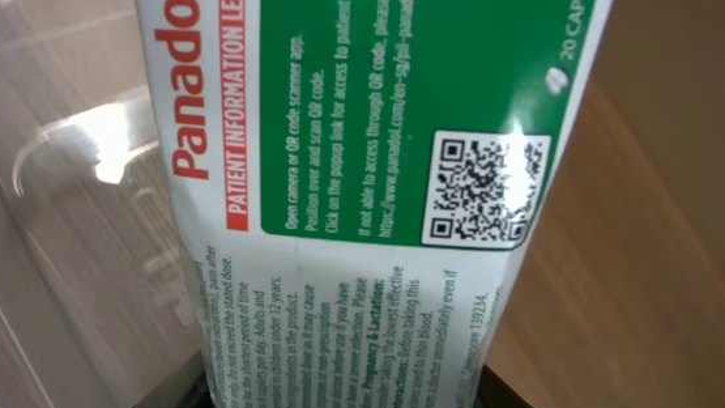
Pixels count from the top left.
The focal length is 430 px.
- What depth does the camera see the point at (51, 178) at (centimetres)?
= 21
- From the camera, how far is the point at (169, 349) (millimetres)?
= 215
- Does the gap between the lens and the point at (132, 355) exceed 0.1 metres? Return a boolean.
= True
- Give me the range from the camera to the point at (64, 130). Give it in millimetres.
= 215
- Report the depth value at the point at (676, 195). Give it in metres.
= 0.40
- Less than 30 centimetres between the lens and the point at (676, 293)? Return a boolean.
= False
